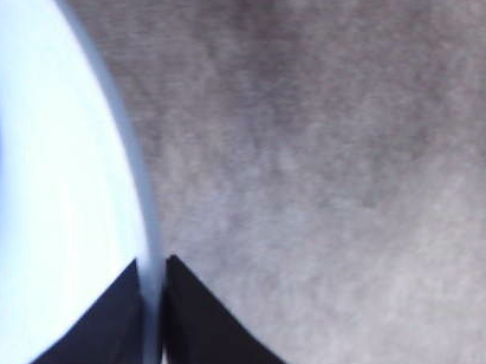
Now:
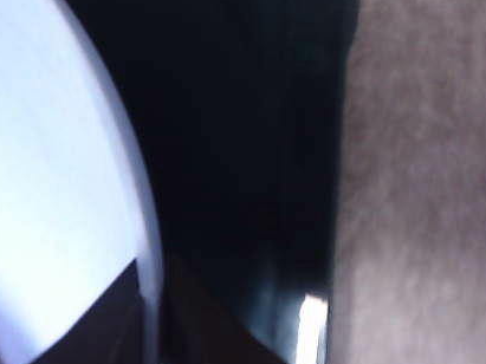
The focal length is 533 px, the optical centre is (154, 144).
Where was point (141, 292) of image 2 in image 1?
on the gripper
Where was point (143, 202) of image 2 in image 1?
moved
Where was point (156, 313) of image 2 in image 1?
on the gripper
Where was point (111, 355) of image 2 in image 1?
on the gripper
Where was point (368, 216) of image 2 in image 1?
out of view
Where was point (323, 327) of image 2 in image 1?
out of view
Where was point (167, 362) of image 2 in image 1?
on the gripper
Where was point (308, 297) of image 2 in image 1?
out of view
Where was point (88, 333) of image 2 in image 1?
on the gripper
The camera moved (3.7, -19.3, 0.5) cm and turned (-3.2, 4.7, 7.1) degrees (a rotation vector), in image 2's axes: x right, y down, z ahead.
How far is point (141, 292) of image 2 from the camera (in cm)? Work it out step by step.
Match in image 1: it moves with the camera, so can't triangulate
Estimated depth: about 10.3 cm
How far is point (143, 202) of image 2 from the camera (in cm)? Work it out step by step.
Match in image 1: it moved, so can't triangulate
Estimated depth: about 9.8 cm
